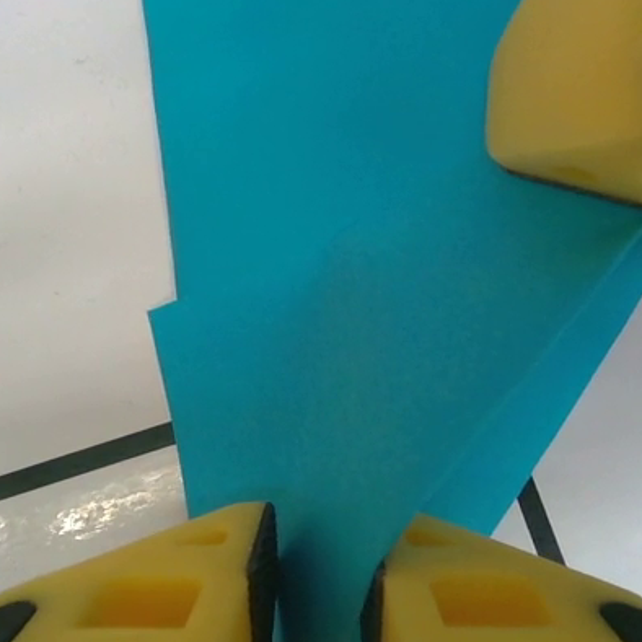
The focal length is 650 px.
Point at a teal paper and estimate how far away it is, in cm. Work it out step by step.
Position in the image: (382, 287)
Edge pixels: (180, 296), (640, 275)
Size in pixels = √((640 − 180)² + (296 − 275)²) = 460 px
Actual size ≈ 8.2 cm
Depth = focal length × actual size / size in pixels = 650 × 8.2 / 460 = 11.6 cm
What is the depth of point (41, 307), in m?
0.116
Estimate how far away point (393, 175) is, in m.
0.115
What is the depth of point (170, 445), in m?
0.112
